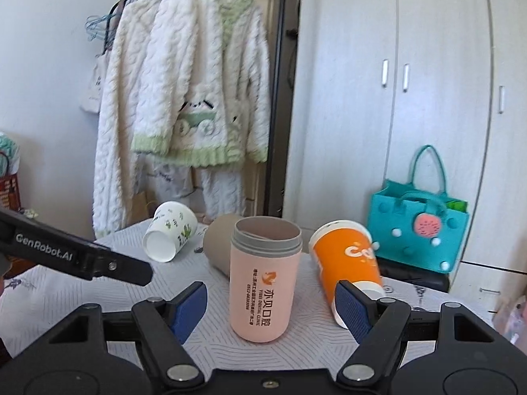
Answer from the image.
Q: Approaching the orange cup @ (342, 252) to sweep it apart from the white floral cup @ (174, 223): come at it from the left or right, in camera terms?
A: left
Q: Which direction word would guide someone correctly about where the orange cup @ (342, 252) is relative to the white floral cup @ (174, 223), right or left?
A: right
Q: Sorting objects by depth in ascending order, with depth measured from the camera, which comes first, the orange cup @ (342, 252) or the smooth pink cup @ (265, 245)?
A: the smooth pink cup
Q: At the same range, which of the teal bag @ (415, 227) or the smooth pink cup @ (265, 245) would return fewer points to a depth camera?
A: the smooth pink cup
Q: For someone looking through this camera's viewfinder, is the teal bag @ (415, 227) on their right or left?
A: right
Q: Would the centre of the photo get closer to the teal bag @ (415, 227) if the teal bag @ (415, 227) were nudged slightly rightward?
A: no
